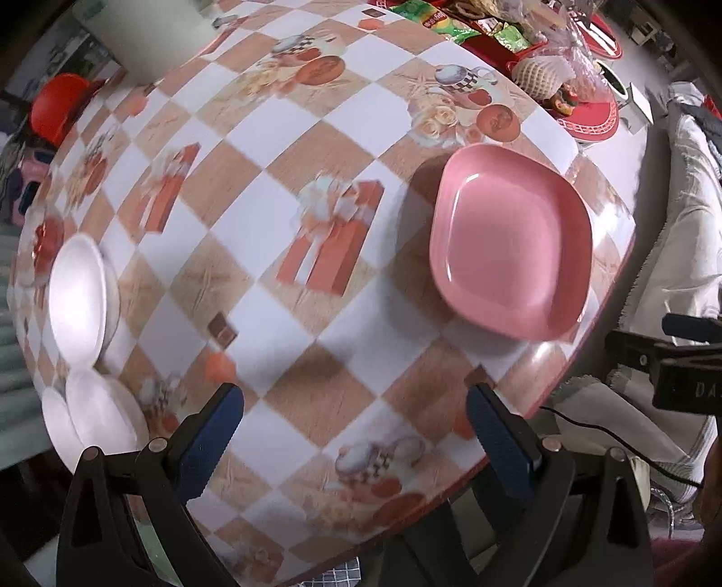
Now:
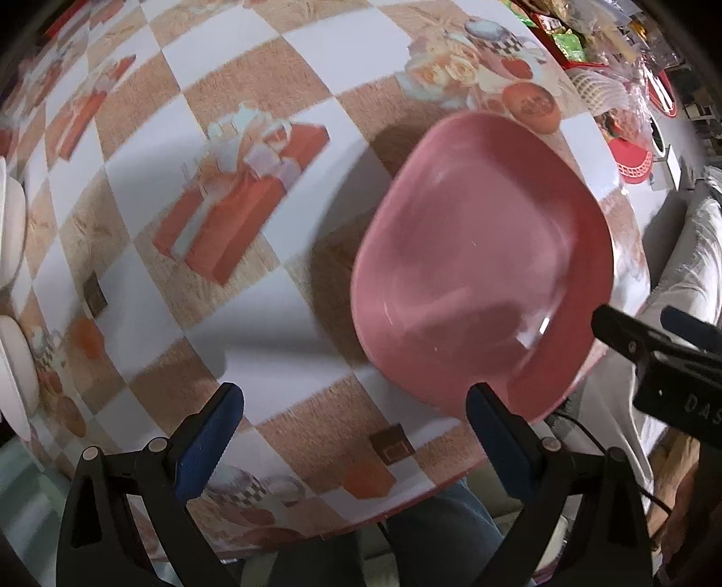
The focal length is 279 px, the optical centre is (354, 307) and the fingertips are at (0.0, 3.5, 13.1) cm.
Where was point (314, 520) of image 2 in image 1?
[436, 475]
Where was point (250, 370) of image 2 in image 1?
[372, 351]
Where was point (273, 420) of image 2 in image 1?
[392, 386]
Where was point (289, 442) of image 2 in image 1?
[407, 402]
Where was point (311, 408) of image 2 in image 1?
[419, 367]
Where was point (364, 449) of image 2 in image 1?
[462, 391]
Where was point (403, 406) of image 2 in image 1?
[480, 349]
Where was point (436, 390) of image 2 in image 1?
[507, 326]
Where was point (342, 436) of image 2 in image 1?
[445, 384]
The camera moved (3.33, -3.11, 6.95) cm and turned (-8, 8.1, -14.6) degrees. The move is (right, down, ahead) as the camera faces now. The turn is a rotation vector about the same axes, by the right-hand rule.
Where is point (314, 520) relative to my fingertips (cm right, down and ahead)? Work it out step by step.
Same point in image 1: (436, 475)
Lens distortion: too large to triangulate
Depth by eye ~ 16.4 cm
Right of the camera ~ -3.0 cm
Down from the camera ~ 16.1 cm
From the fingertips = (right, down, depth) - fingertips = (-3.0, 16.1, 16.4) - (0.0, 3.5, 13.1) = (-3.0, 12.6, 3.3) cm
If I closed now, would that point be between the fingertips? no
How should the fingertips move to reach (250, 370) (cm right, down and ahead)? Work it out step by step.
Same point in image 1: (372, 351)
Lens distortion: too large to triangulate
Depth by eye ~ 13.6 cm
Right of the camera ~ -5.5 cm
Down from the camera ~ 3.3 cm
From the fingertips = (right, down, depth) - fingertips = (-5.5, 3.3, 13.6) - (0.0, 3.5, 13.1) = (-5.5, -0.2, 0.5) cm
If I closed now, would that point be between the fingertips? no
